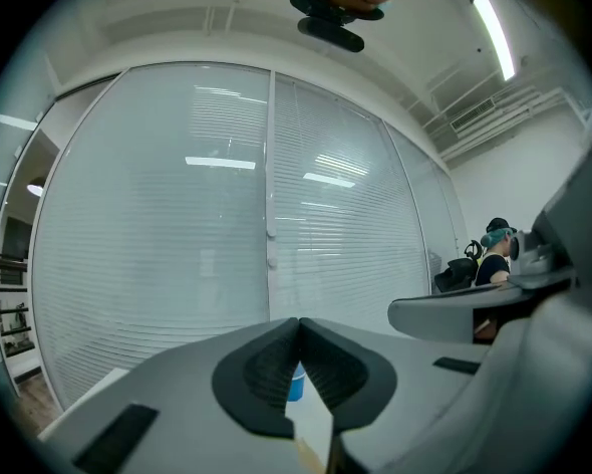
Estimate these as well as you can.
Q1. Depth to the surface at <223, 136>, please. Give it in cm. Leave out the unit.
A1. 50.9

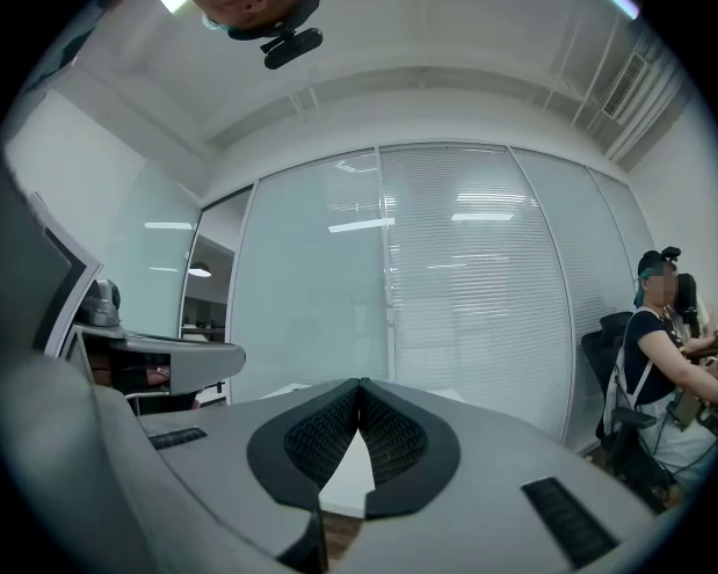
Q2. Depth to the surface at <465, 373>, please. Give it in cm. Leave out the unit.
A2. 71.1

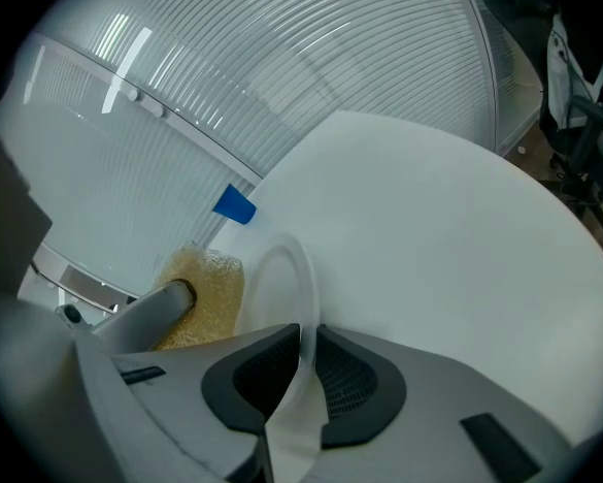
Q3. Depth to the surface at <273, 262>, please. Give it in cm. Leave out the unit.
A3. 15.9

